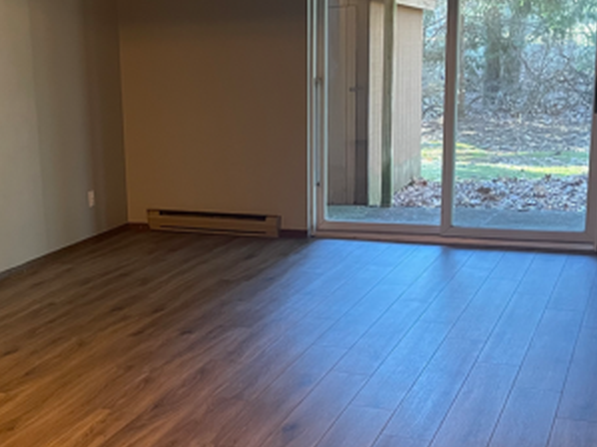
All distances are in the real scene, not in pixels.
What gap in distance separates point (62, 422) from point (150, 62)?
422cm

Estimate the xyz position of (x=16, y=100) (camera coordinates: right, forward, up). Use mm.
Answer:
(-1719, 5877, 765)

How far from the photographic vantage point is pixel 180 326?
4.81 metres

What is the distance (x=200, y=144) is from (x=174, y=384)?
352 cm

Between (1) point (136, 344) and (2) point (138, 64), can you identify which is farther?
(2) point (138, 64)

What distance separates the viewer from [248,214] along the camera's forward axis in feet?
23.7

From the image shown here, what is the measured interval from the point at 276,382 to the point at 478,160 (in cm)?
330

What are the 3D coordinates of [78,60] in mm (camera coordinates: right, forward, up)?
(-1503, 6663, 1129)

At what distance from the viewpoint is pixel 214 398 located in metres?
3.79

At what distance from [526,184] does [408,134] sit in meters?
0.84

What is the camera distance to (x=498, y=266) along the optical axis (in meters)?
6.14

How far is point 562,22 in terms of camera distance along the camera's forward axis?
6.44m

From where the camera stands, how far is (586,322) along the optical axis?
4.90 metres

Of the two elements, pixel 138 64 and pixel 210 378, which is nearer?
pixel 210 378

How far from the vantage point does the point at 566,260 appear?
6.28 metres

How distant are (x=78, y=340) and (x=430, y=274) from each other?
227 centimetres

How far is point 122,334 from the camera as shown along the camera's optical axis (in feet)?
15.3

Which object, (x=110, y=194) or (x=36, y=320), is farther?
(x=110, y=194)

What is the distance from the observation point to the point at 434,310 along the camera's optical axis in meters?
5.13

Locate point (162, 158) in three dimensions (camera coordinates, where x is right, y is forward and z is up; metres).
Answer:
(-1.01, 7.34, 0.49)

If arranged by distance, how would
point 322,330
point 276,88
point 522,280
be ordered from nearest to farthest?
point 322,330 < point 522,280 < point 276,88

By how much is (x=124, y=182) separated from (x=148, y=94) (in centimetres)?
69

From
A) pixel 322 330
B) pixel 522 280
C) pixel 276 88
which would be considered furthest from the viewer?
pixel 276 88
